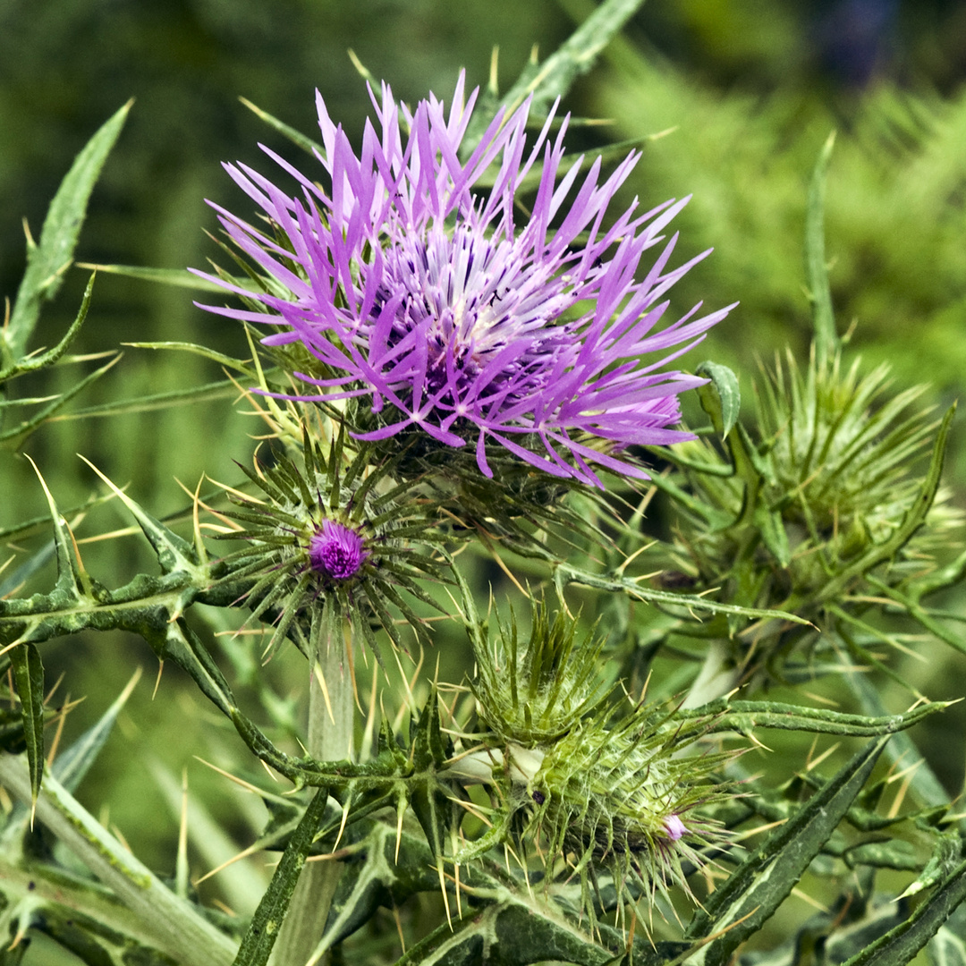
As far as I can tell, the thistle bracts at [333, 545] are 0.155 m from the camera.
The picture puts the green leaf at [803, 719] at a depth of 0.153 m.
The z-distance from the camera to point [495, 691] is 0.161 m.
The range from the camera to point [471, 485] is 0.163 m.
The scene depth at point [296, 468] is 0.162 m.
